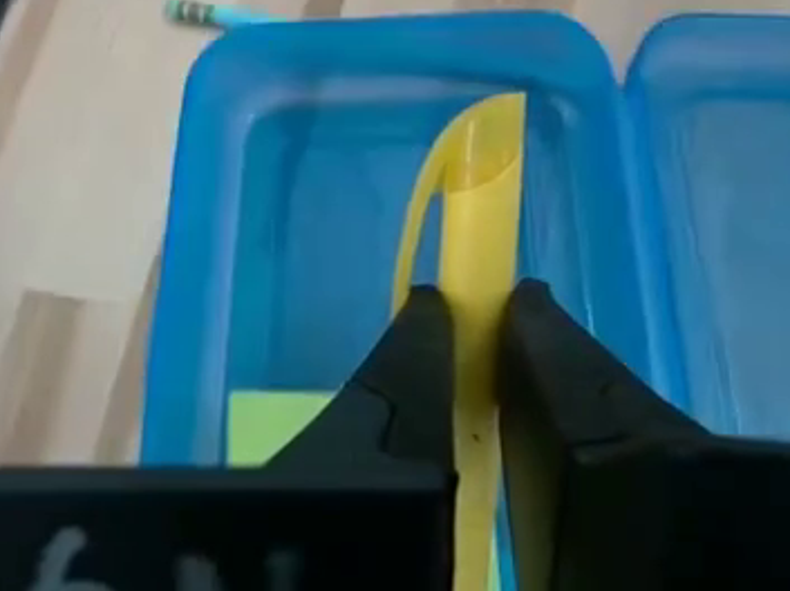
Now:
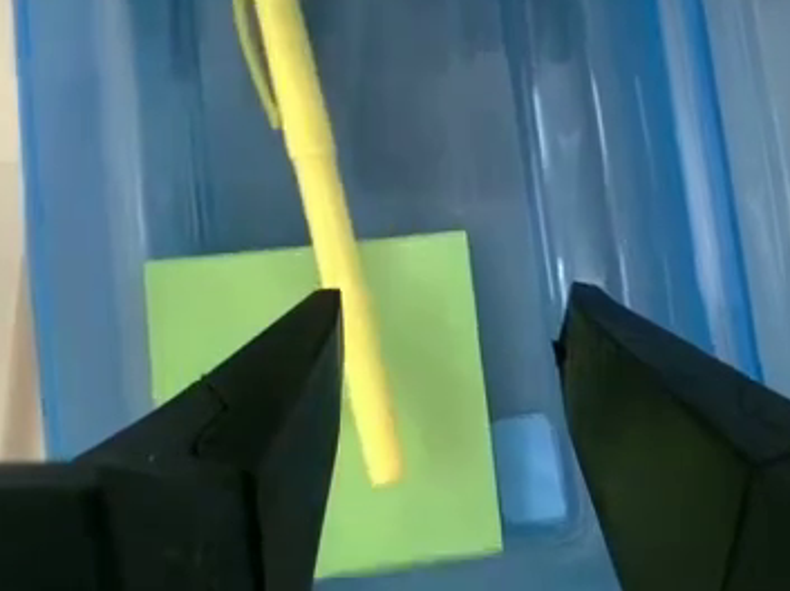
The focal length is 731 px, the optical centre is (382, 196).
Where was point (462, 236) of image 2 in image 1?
hidden
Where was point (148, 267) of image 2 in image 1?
[233, 395]
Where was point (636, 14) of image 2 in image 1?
[618, 238]
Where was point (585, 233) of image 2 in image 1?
hidden
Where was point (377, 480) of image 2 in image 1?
hidden
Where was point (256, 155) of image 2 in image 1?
[318, 320]
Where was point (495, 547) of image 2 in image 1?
out of view
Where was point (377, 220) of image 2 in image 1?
hidden
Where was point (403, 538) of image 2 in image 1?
out of view
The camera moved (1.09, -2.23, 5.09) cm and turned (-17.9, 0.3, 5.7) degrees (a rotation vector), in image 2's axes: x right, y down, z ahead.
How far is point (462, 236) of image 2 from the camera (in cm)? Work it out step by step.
In image 1: hidden, so can't triangulate
Depth by eye ≈ 17.4 cm
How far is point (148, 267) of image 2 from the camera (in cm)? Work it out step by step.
In image 1: (233, 395)
Lens distortion: small
Corrected for the turn = (233, 395) rotated by (17.9, -0.3, -5.7) degrees = (243, 176)
Parallax in x = 243 − 148 = 95 px
Pixels from centre = 243 − 382 = -139 px
Depth = (focal length × move right − pixels from centre × move ahead) ÷ parallax = (731 × 1.09 − (-139) × 5.09) ÷ 95 = (796.79 − (-707.51)) ÷ 95 = 1504.3 ÷ 95 = 15.8 cm
